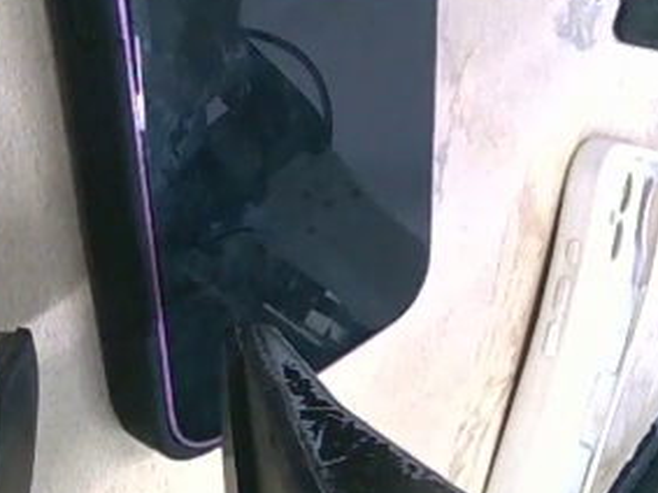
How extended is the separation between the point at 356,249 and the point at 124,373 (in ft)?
0.172

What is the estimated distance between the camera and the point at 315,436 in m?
0.100

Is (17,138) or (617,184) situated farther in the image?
(617,184)

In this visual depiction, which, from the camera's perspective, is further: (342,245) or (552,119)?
(552,119)

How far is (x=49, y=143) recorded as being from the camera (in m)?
0.144

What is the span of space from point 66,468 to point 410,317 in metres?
0.116

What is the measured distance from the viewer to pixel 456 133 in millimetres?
256

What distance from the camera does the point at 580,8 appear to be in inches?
11.80

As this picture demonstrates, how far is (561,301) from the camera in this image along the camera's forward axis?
13.08 inches

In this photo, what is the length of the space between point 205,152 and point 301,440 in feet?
0.211

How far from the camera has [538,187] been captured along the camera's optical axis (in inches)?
12.26

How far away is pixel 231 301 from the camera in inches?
6.50

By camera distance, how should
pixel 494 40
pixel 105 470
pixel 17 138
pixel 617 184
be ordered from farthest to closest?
pixel 617 184, pixel 494 40, pixel 105 470, pixel 17 138

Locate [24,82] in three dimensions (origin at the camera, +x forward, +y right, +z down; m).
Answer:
(0.137, -0.043, -0.023)

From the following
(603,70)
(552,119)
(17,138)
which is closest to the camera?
(17,138)

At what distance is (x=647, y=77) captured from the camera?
36.8cm

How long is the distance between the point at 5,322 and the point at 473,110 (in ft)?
0.485

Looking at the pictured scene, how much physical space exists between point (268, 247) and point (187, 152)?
0.028 metres

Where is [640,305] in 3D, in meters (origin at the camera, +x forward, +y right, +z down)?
(0.418, 0.121, 0.022)

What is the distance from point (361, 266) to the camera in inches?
7.68

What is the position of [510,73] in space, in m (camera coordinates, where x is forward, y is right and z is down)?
(0.273, 0.047, -0.046)

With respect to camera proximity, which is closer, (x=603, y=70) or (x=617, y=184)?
(x=603, y=70)

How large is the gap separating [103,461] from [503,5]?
15.4cm
